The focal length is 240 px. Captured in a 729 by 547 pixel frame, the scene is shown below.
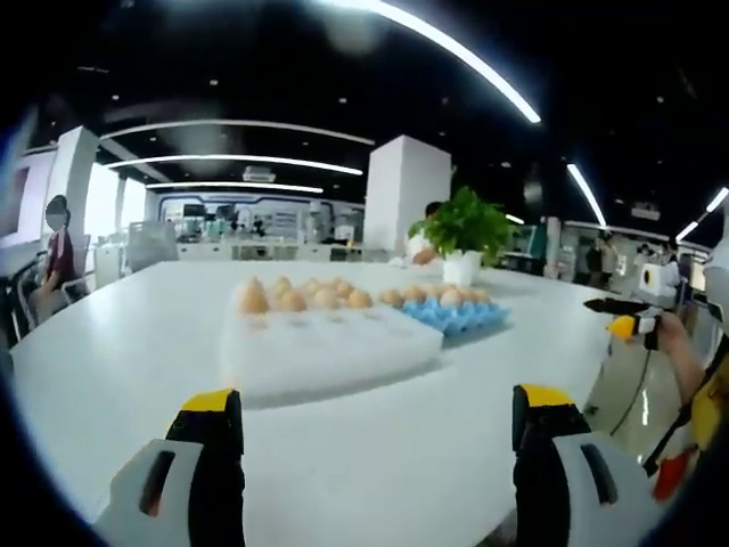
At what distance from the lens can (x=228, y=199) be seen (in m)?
4.80

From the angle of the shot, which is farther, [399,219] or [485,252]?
[399,219]

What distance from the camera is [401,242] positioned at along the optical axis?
3.55m

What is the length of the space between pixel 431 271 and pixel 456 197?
17.19 inches

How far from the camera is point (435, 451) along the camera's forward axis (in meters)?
0.13

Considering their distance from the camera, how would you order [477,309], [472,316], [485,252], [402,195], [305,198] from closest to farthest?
[472,316] < [477,309] < [485,252] < [402,195] < [305,198]

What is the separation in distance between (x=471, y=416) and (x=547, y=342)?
0.27 metres

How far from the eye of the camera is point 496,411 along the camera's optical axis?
175mm

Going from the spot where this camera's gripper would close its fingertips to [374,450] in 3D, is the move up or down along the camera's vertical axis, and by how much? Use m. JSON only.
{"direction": "down", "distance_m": 0.068}

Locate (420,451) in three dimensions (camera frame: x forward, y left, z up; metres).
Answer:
(0.135, -0.034, -0.121)

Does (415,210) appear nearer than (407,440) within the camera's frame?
No

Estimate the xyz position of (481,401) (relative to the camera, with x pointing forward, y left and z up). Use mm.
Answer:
(192, -104, -117)

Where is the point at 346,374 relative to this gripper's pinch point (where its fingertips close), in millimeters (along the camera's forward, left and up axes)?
(102, 23, -44)

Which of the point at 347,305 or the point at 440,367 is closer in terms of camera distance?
the point at 440,367

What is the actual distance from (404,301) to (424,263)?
123.8 centimetres

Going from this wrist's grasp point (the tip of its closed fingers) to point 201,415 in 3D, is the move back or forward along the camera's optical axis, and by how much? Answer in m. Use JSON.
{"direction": "back", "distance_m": 0.059}

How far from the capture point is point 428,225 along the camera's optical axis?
0.88m

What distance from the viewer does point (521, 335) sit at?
1.190 feet

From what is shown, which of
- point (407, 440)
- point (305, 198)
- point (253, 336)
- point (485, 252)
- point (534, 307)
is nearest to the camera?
point (407, 440)

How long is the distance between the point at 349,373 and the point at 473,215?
2.333 ft

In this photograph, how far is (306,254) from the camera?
2858 mm

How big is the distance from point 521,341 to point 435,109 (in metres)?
3.39

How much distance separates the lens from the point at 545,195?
1476 millimetres

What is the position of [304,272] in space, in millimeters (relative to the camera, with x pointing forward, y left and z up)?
(826, 237, 21)

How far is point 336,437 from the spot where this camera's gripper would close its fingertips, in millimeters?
71

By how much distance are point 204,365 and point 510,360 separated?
0.37 m

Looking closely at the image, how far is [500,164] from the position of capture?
12.298 ft
